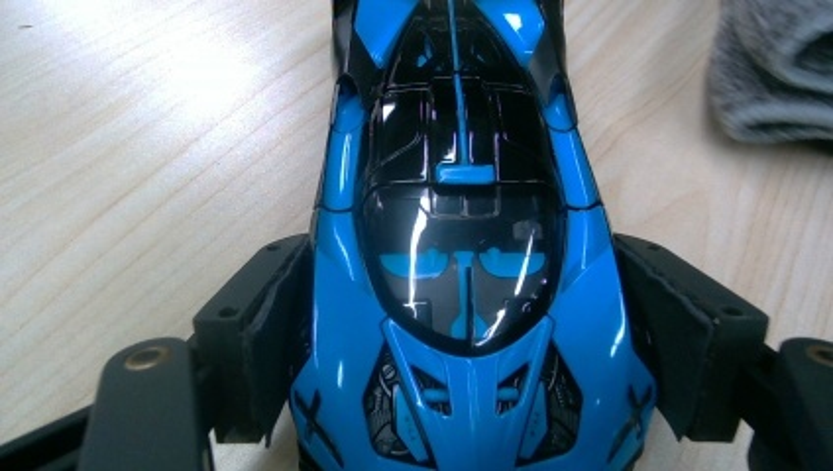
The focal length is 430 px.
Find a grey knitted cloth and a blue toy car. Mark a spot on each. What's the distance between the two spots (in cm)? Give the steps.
Grey knitted cloth: pixel (765, 116), depth ≈ 13.0 cm
Blue toy car: pixel (472, 369), depth ≈ 6.8 cm
Gap in the image plane ≈ 11.4 cm
Depth gap = 13.0 - 6.8 = 6.2 cm
Distance = sqrt(gap in the image plane^2 + depth gap^2) = sqrt(11.4^2 + 6.2^2) = 13.0 cm
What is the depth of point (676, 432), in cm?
7.1
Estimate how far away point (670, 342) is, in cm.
7.1
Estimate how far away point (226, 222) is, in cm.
12.1
